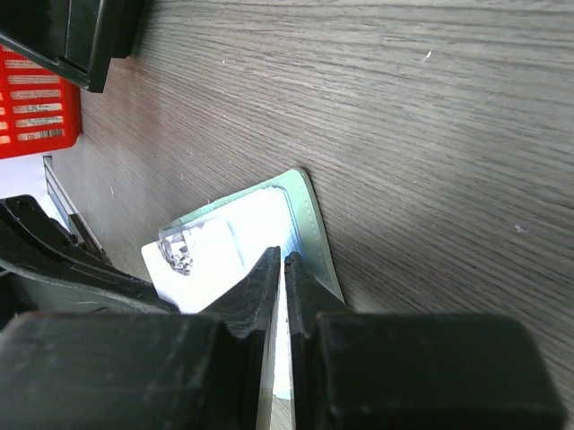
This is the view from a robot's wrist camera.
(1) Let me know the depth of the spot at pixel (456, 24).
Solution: 9 cm
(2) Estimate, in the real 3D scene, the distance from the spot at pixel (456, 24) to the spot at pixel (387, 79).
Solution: 2 cm
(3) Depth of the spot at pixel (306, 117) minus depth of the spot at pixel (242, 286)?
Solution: 4 cm
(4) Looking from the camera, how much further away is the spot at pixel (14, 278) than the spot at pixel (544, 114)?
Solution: 10 cm
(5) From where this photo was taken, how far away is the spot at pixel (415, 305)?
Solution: 12 cm
